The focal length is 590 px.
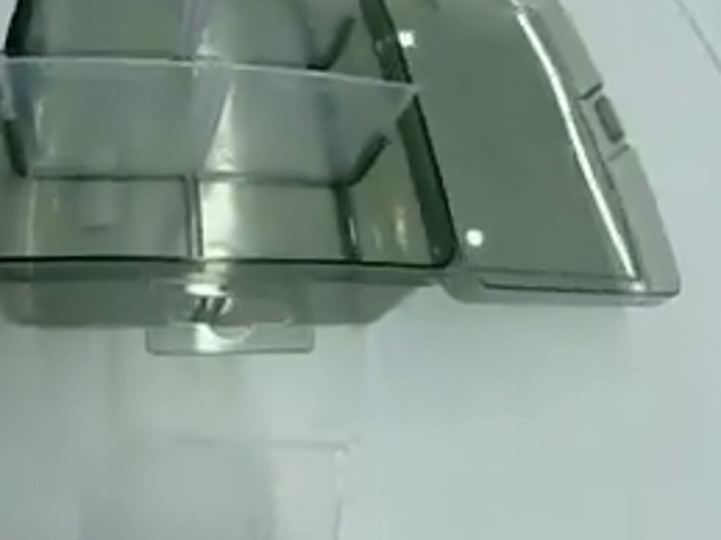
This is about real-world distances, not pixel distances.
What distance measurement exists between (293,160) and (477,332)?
0.086 metres

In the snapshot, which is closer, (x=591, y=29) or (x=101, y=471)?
(x=101, y=471)

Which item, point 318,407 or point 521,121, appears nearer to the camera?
point 318,407

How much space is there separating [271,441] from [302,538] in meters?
0.030

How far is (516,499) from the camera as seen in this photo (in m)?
0.183

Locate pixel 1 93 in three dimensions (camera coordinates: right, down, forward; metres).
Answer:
(-0.086, -0.046, 0.122)

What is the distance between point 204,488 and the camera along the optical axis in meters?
0.148

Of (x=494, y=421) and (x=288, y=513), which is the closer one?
(x=288, y=513)

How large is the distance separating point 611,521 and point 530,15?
0.728 ft

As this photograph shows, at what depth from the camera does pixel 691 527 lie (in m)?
0.212

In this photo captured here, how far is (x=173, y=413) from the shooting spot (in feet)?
0.501

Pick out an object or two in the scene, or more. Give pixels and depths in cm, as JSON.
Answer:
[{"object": "box", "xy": [218, 168], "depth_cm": 18.6}]

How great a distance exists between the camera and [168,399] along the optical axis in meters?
0.154

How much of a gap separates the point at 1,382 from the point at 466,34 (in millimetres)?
214

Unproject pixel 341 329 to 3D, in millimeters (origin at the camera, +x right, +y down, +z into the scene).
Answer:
(-6, 18, 183)

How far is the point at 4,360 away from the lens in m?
0.139

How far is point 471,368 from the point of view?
19.7cm

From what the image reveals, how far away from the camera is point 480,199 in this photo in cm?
19.1
